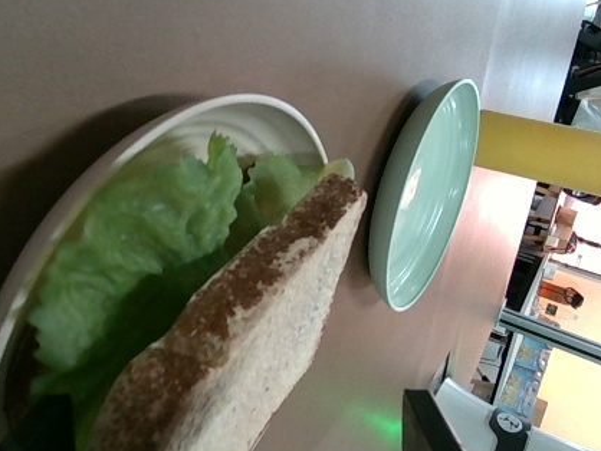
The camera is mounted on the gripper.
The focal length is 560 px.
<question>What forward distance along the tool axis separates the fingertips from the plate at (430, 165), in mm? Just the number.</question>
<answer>346</answer>
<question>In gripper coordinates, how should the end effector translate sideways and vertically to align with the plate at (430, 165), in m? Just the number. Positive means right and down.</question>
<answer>[0.149, -0.058]</answer>
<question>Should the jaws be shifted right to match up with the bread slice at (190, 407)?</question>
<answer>no</answer>
